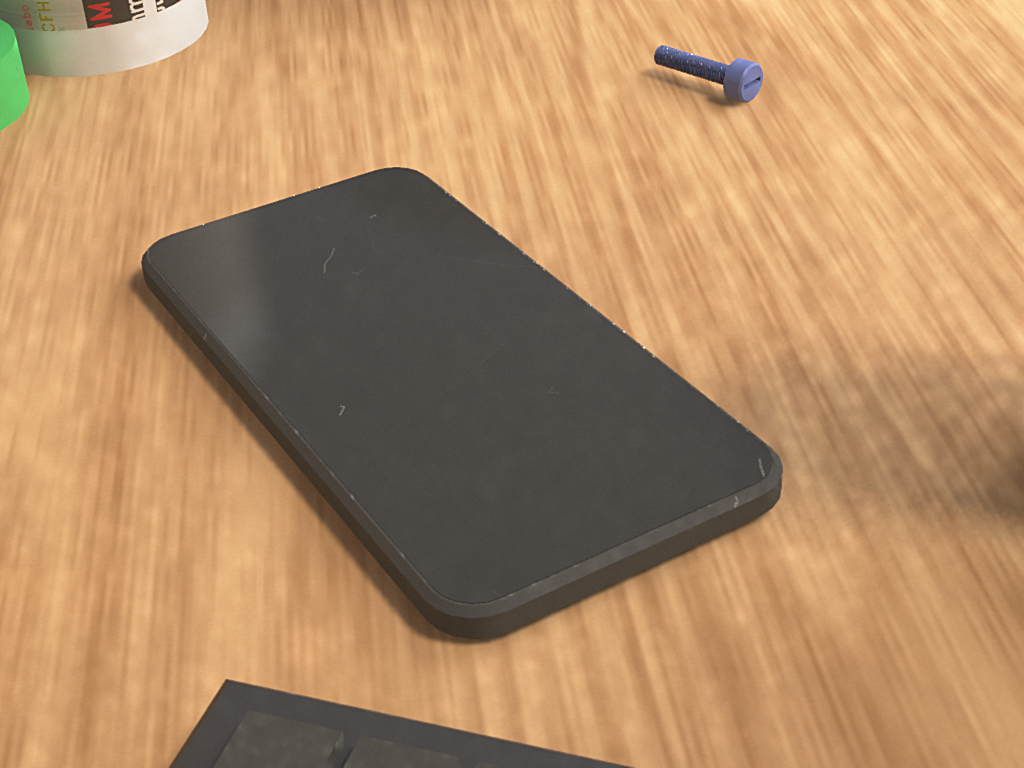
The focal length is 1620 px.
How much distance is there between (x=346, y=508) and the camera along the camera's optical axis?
0.31 metres

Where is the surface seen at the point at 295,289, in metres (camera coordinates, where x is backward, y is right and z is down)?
(-0.372, -0.050, -0.022)

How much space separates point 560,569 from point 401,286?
4.10 inches

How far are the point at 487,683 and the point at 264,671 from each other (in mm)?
39

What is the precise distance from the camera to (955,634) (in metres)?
0.28

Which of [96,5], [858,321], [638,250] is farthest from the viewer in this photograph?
[96,5]

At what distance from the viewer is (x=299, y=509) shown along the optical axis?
32.0 cm

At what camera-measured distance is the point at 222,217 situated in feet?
1.38

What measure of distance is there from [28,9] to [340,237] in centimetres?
16.0

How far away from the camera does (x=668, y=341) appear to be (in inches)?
14.26

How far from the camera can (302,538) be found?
12.31 inches

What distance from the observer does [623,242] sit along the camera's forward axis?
399mm

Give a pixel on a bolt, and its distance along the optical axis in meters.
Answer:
(731,77), 0.454 meters

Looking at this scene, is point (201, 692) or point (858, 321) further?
point (858, 321)

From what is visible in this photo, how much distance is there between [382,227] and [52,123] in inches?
5.21

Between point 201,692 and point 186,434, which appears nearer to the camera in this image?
point 201,692

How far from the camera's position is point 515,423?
326 millimetres

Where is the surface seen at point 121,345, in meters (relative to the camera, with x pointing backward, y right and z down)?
(-0.372, -0.089, -0.009)
